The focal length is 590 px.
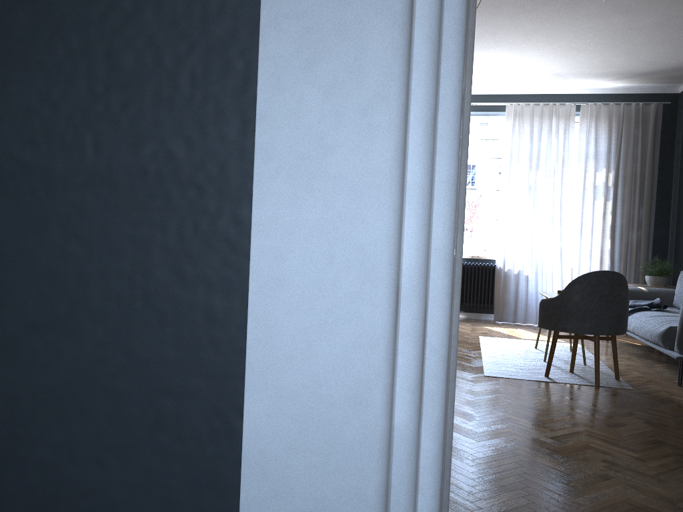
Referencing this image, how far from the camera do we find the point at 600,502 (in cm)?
218

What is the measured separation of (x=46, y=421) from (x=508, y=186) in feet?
24.7

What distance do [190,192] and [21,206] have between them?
0.38ft

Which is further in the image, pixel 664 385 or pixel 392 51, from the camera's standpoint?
pixel 664 385

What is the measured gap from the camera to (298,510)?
311 mm

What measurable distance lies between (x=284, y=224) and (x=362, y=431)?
11cm

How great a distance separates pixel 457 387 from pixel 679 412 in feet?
4.28

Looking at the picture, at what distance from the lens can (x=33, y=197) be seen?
0.37 meters

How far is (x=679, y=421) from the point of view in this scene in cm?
333

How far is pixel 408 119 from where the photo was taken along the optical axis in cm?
31

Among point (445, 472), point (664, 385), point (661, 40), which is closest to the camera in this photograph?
point (445, 472)

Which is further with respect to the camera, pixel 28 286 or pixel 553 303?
pixel 553 303

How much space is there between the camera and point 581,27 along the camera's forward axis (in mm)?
5427

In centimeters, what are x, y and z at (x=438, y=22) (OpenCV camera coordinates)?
(5, -13, 31)

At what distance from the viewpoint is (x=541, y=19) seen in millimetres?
5287

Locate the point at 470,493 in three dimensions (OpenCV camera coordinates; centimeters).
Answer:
(48, 85, 220)

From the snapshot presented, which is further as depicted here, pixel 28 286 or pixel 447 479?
pixel 447 479

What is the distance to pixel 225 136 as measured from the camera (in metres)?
0.35

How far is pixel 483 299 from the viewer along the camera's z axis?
7642mm

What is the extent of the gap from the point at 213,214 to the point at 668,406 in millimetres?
4014

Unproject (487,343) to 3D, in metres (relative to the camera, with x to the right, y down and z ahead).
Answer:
(1.43, 0.76, 5.80)

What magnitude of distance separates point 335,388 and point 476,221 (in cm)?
793

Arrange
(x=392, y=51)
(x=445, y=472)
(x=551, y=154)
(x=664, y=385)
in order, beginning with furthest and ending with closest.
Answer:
(x=551, y=154), (x=664, y=385), (x=445, y=472), (x=392, y=51)
